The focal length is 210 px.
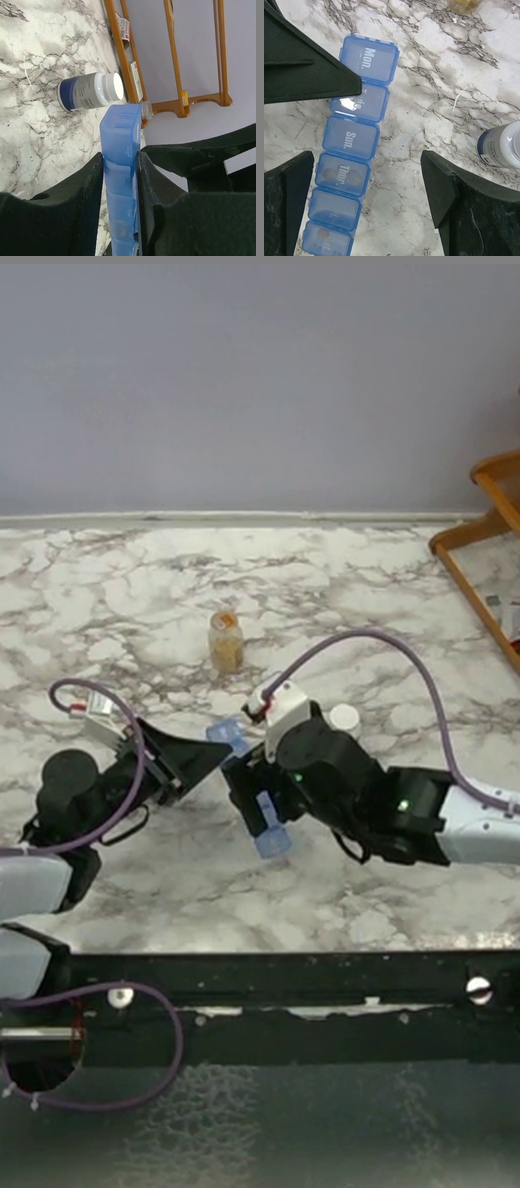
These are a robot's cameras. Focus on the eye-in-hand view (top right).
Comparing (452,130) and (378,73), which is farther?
(452,130)

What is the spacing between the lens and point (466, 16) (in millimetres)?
309

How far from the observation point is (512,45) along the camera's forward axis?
304 mm

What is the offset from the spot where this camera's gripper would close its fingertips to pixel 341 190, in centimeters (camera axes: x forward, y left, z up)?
(0.4, 1.9, -2.7)

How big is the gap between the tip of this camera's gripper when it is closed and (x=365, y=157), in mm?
4

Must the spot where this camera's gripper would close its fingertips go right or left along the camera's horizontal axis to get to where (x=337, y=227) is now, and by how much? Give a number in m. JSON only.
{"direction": "left", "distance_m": 0.023}

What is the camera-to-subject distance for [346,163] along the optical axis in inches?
5.92

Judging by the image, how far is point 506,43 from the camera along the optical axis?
0.998ft

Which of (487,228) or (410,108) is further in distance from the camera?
(410,108)

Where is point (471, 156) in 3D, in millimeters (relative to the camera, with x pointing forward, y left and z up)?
(280, -102, -37)

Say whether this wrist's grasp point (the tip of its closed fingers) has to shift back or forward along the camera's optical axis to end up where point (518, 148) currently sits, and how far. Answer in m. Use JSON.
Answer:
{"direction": "forward", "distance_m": 0.054}

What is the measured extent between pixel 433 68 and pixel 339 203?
0.726 feet

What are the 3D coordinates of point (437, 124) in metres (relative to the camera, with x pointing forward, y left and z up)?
(0.285, -0.061, 0.005)

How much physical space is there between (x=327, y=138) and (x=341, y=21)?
227 mm

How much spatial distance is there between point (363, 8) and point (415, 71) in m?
0.125

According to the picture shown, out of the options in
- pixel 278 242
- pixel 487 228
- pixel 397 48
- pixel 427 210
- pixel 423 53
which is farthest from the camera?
pixel 423 53

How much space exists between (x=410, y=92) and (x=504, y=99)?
12.6cm

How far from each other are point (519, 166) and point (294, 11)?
0.358m

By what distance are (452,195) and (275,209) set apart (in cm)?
7.8

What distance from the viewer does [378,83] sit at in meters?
0.147

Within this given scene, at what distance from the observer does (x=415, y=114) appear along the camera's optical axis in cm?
28.6

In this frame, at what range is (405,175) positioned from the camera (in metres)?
0.274

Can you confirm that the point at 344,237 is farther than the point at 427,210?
No

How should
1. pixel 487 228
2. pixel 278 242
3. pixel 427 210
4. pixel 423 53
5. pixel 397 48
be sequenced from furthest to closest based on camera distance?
pixel 423 53 > pixel 427 210 > pixel 397 48 > pixel 278 242 > pixel 487 228

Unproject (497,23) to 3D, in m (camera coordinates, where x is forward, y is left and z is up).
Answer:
(0.309, -0.150, 0.149)

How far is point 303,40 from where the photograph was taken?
0.125 meters

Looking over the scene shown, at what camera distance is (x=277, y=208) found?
0.297ft
